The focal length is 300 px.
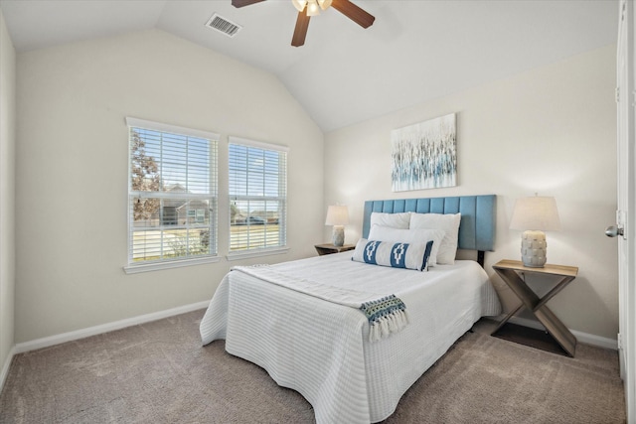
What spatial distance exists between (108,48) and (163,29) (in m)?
0.61

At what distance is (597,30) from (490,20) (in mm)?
783

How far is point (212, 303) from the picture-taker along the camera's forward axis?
2525mm

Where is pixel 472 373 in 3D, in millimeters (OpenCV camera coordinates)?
(1051, 1102, 2043)

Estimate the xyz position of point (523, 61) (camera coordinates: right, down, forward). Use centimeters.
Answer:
(189, -139, 277)

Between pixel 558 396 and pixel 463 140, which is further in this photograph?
pixel 463 140

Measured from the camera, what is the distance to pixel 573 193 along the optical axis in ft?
8.45

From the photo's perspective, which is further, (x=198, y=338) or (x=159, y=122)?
(x=159, y=122)

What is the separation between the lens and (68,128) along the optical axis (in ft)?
8.63

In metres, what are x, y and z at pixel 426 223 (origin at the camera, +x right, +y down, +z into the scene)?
(1.15, 0.13, 3.18)

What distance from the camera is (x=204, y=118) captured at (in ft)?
11.4

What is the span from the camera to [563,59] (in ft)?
8.60

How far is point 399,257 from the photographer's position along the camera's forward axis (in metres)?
2.73

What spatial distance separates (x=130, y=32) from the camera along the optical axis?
9.71 feet

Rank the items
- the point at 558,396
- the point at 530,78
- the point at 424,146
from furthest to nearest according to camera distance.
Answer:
the point at 424,146 → the point at 530,78 → the point at 558,396

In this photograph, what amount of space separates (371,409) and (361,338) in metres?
0.37

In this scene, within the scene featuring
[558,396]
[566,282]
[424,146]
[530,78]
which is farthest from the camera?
[424,146]

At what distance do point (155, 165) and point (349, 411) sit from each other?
2897mm

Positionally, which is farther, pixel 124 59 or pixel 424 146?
pixel 424 146

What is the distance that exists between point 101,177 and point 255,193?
1.68 m

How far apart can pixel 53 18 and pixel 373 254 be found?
124 inches

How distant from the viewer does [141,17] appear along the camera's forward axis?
9.14 ft

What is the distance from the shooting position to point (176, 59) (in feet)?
10.7
